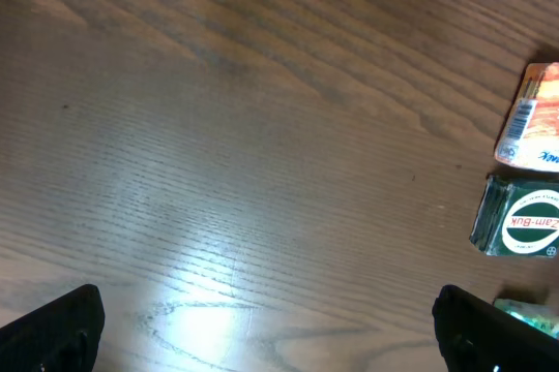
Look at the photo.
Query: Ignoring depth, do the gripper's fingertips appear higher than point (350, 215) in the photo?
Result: No.
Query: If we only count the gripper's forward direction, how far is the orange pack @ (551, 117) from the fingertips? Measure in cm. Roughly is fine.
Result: 16 cm in the pointing direction.
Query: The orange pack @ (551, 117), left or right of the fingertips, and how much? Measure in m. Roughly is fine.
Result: Just about 0.20 m right.
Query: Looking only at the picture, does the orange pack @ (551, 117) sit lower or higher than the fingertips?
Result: The orange pack @ (551, 117) is higher in the picture.
